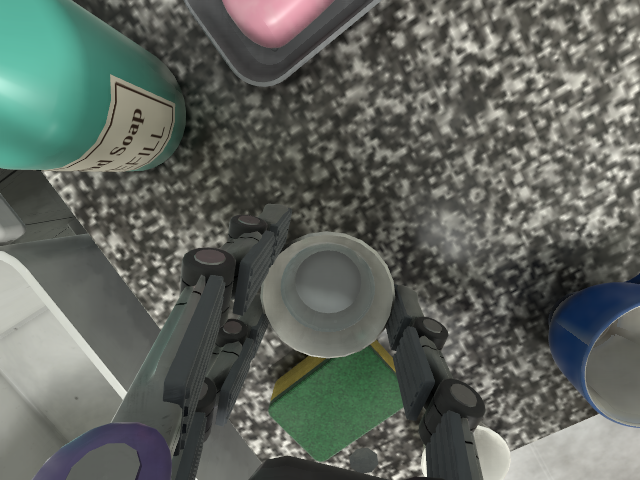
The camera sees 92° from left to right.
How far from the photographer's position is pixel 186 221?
0.237 m

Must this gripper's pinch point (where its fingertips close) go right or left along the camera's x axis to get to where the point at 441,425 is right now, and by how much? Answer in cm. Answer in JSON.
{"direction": "right", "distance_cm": 3.2}

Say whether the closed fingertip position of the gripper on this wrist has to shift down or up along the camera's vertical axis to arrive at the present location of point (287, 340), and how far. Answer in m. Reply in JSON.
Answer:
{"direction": "down", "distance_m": 0.021}

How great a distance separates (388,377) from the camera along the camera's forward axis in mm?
222

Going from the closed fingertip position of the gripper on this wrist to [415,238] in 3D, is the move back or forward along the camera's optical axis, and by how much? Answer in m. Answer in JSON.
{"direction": "forward", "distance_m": 0.082}

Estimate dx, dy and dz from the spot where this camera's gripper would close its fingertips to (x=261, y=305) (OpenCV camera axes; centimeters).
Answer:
(-3.7, 0.3, 1.3)

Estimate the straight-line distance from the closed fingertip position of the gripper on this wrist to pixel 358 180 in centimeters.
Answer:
10.9

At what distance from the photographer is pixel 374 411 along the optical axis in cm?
22.9

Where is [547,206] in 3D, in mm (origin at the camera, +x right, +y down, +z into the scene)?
(166, -24, 224)

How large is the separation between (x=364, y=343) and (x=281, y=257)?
0.062 meters

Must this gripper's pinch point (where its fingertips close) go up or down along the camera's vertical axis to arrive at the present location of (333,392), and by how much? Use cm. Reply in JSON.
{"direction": "down", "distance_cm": 8.0}

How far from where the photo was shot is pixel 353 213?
23.1 cm

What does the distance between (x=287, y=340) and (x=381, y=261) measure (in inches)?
2.52

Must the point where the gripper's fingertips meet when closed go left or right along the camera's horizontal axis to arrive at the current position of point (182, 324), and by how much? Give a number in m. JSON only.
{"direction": "left", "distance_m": 0.034}

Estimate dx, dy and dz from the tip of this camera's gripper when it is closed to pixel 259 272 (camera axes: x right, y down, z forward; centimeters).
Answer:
(-2.7, -2.1, -4.4)

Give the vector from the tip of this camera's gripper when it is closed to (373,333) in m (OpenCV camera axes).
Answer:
(0.022, 0.016, 0.008)

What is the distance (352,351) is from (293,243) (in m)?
0.064

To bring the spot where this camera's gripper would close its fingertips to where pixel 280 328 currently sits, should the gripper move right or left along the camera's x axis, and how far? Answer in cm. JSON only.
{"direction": "left", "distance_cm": 2.6}

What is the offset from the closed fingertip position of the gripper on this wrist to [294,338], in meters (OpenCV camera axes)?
(-0.019, 0.020, 0.013)

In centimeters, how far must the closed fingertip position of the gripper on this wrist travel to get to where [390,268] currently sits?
10.1
